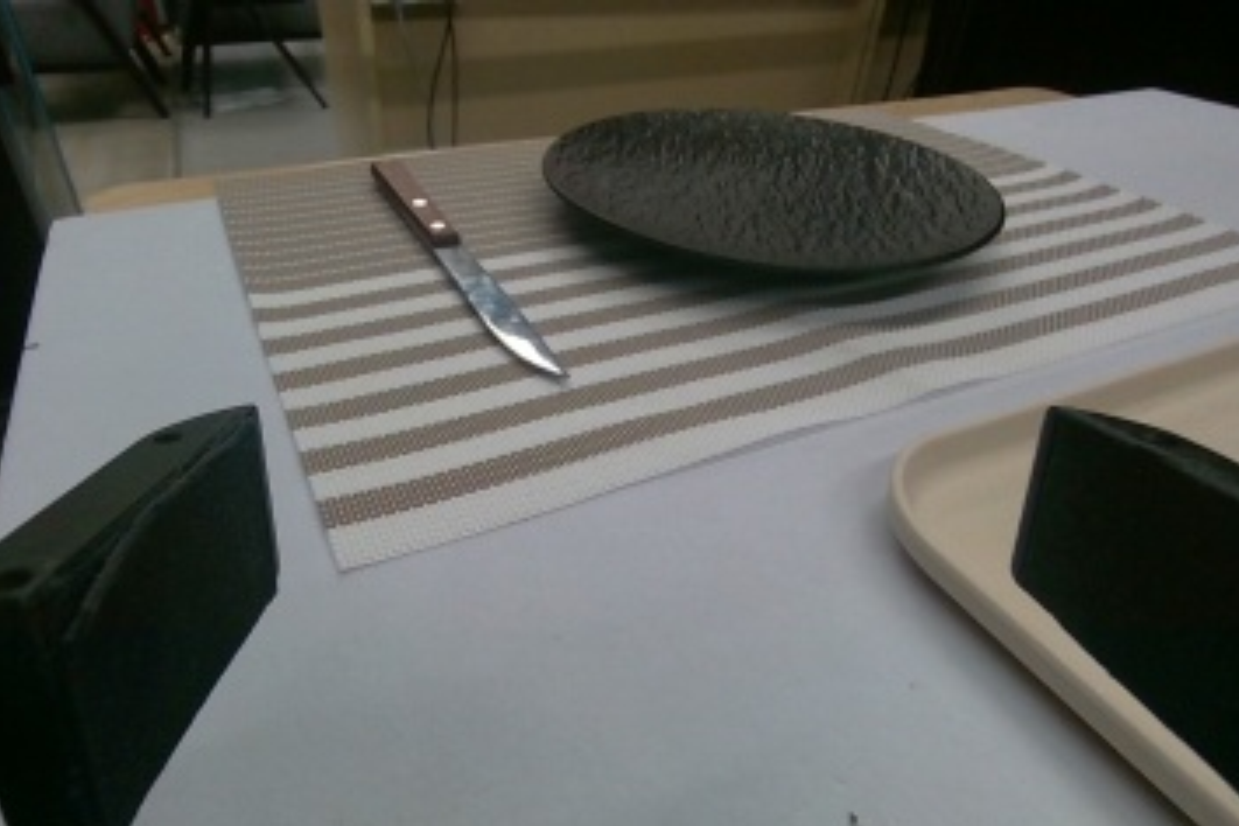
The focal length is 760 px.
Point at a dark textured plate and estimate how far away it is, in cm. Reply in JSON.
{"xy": [771, 187], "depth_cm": 38.0}
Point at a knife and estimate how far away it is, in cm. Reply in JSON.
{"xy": [467, 264], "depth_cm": 30.7}
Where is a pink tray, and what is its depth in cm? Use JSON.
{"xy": [978, 509], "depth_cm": 20.2}
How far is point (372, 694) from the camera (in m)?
0.159
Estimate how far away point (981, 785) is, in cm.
14.5
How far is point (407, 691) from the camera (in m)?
0.160
